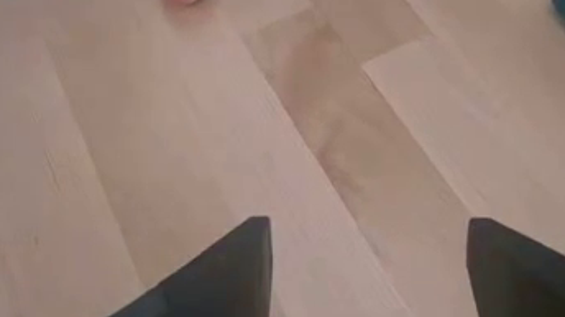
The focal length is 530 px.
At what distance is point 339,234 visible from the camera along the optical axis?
234 mm

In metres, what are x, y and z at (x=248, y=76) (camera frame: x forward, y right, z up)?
(0.279, -0.017, 0.043)

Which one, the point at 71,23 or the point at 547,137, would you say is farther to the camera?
the point at 71,23

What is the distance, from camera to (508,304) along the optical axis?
0.086 meters

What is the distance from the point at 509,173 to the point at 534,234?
0.102 ft

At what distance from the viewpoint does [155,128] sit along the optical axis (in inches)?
10.48

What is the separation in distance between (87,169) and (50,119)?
0.123 feet

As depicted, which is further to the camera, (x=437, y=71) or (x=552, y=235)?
(x=437, y=71)

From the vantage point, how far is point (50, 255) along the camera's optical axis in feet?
0.779

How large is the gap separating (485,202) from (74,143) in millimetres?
196

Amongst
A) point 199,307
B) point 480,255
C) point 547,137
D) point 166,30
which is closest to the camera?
point 199,307

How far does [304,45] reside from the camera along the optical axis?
0.288 metres

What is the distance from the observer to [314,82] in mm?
275

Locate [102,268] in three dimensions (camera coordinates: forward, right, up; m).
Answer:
(0.233, -0.075, -0.047)

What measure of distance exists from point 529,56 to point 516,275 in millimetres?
228

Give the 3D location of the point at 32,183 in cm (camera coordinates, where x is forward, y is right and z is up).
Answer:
(25.6, -11.4, -1.1)

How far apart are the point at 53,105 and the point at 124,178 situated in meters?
0.059

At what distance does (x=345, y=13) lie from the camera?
0.298 m

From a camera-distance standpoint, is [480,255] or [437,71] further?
[437,71]

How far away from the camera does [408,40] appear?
0.938 ft

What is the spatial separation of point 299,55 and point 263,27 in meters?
0.028

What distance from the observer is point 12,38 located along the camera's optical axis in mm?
300

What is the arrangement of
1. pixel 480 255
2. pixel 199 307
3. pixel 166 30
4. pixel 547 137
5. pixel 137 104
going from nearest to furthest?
1. pixel 199 307
2. pixel 480 255
3. pixel 547 137
4. pixel 137 104
5. pixel 166 30
